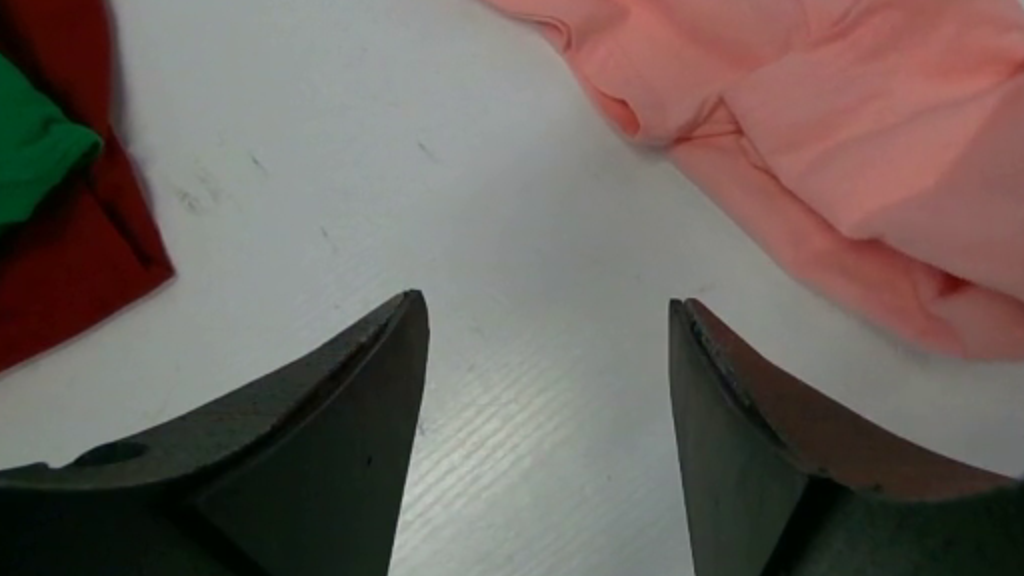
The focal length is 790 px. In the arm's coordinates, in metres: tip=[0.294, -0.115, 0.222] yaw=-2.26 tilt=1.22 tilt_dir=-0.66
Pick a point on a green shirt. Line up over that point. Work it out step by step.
Green shirt: at (7, 143)
Where the gripper would land: (600, 418)
Gap right in the picture ≈ -0.268 m
Gap up in the picture ≈ 0.112 m
Picture right, in the arm's axes = (cos(yaw), sin(yaw)) = (cos(-2.26), sin(-2.26)) = (-0.636, -0.772)
Picture up, in the arm's axes = (-sin(yaw), cos(yaw)) = (0.772, -0.636)
Move = gap right × picture right + gap up × picture up = -0.268 × (-0.636, -0.772) + 0.112 × (0.772, -0.636) = (0.257, 0.136) m
Goal = tip + move = (0.294, -0.115) + (0.257, 0.136) = (0.551, 0.021) m
Distance to move = √(0.257² + 0.136²) = 0.291 m
Lined up already (within 0.02 m)? 0.291 ≥ 0.02, so no
